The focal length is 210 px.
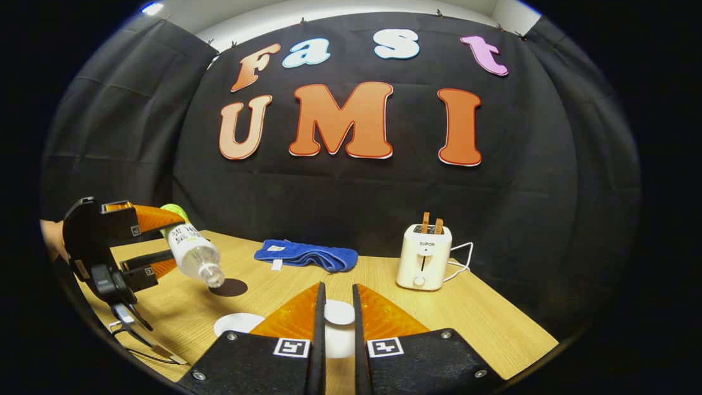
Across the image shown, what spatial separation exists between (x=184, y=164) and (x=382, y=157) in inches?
40.76

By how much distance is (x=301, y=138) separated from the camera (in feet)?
2.17

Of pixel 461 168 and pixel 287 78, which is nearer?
pixel 461 168

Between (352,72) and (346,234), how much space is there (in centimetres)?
66.8

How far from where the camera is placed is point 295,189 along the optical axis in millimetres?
681

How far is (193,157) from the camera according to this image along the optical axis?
31.39 inches

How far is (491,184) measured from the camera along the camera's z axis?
1.683ft

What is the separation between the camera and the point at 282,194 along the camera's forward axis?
0.69 m

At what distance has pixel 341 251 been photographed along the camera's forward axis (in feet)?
2.09

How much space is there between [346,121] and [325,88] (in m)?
0.19

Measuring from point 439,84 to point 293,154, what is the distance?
0.58 metres

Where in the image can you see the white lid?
(339,312)

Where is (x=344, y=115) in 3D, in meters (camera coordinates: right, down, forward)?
(-0.019, -0.309, 0.621)

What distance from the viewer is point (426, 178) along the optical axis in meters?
0.58

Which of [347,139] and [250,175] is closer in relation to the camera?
[347,139]

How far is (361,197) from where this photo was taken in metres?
0.64

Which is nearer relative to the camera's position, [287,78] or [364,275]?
[364,275]

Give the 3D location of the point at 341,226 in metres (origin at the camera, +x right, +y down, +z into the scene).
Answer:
(-0.030, 0.111, 0.668)

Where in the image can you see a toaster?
(424, 257)
